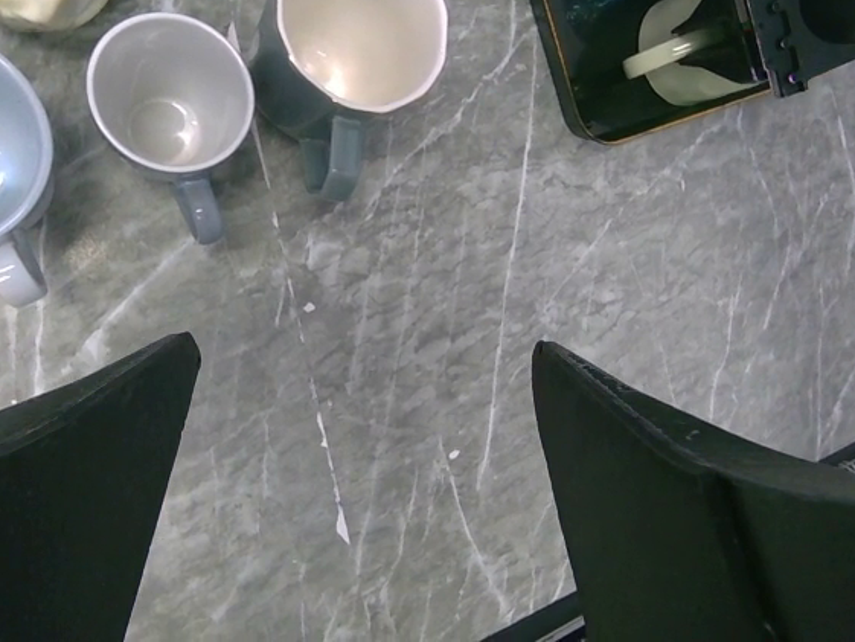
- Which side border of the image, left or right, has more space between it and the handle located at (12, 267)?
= right
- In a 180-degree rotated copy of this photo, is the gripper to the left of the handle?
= yes
